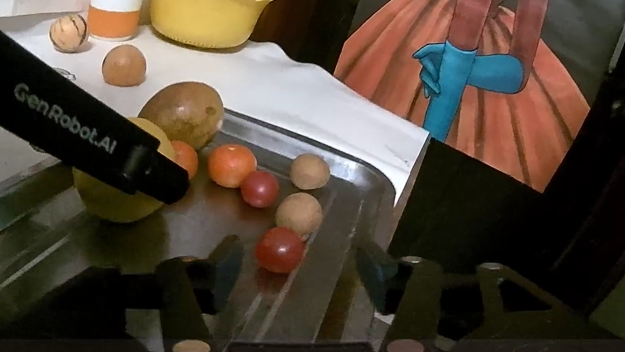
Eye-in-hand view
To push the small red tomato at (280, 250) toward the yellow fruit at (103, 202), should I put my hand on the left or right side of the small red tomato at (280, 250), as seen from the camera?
Right.
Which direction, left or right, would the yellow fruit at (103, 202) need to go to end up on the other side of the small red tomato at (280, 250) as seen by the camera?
Right.
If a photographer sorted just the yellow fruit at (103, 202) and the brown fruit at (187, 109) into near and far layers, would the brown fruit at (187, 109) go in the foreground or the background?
The background.
